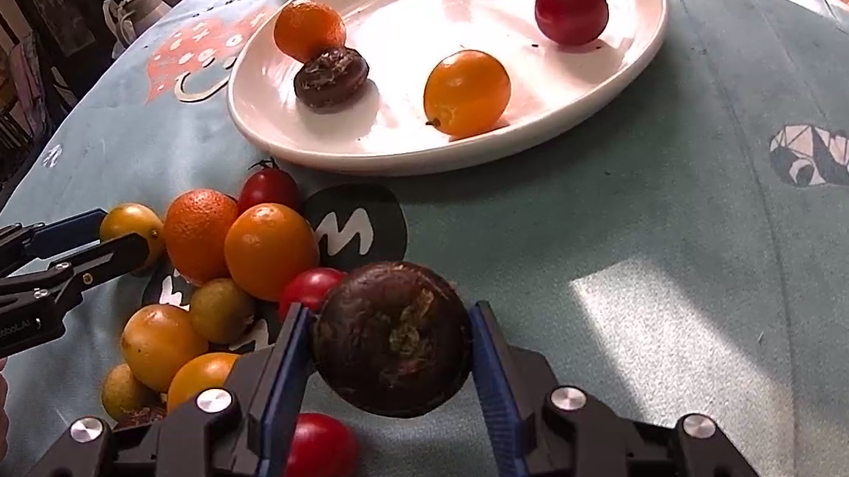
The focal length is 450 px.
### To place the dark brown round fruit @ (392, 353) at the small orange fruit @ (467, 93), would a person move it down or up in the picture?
Up.

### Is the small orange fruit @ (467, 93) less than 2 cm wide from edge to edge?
No.

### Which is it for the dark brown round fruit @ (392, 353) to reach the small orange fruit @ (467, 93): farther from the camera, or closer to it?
Farther.

